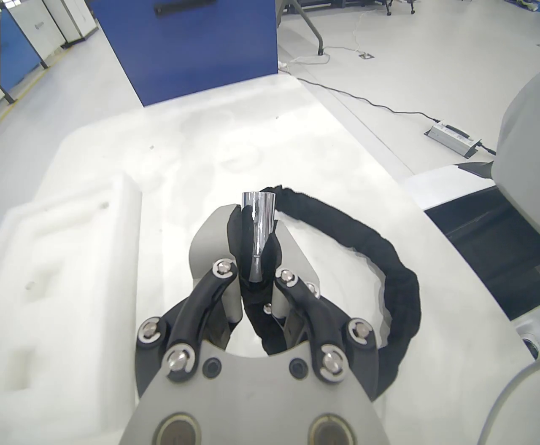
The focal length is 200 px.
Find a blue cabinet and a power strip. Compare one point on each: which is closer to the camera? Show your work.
Blue cabinet: pixel (190, 42), depth ≈ 46.2 cm
Power strip: pixel (454, 134), depth ≈ 109.1 cm
Compare the depths: 46.2 < 109.1
Answer: blue cabinet
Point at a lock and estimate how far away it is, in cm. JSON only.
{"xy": [258, 227], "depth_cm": 11.5}
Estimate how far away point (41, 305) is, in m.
0.197
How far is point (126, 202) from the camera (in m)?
0.283
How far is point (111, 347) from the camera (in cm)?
17.7
